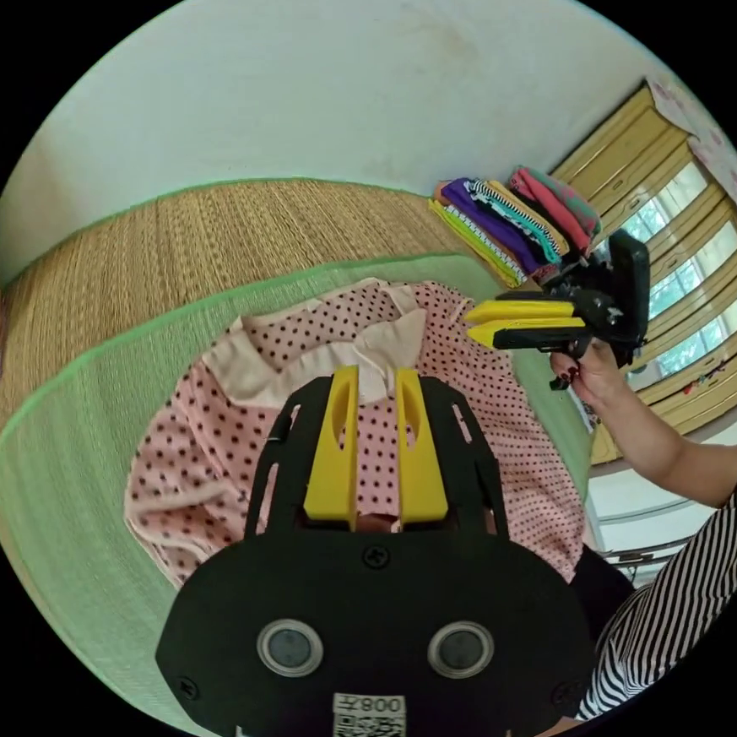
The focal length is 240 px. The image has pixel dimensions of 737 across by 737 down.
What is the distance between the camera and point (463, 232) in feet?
1.952

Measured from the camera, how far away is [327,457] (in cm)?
7.5

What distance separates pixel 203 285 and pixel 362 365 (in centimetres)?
21.8

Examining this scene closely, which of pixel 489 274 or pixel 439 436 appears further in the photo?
pixel 489 274

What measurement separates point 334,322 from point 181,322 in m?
0.180

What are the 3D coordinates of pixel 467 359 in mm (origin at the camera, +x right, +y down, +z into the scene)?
(157, -16, 359)

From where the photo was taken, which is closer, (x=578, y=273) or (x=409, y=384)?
(x=409, y=384)

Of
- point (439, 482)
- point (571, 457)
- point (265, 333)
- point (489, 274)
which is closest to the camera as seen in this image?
point (439, 482)

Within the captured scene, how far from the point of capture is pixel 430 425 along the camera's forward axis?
0.087 meters

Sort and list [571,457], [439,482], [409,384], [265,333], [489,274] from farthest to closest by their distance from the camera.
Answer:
[489,274] → [571,457] → [265,333] → [409,384] → [439,482]

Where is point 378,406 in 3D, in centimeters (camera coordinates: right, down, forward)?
(1.2, 4.3, 26.8)

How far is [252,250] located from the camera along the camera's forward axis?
0.937ft

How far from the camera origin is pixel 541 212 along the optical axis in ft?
2.174

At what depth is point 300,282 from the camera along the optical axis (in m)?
0.295

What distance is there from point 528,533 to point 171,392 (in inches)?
19.93

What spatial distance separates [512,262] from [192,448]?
0.793 metres

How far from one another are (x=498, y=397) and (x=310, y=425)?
1.202 ft

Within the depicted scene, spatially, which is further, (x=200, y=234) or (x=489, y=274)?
(x=489, y=274)

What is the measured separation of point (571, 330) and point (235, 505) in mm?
322

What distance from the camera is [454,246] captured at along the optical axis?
55.1 cm

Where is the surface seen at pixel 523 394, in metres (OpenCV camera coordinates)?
(0.282, 0.045, 0.377)

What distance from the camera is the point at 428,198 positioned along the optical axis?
24.62 inches

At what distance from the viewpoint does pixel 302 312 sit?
27.6 centimetres
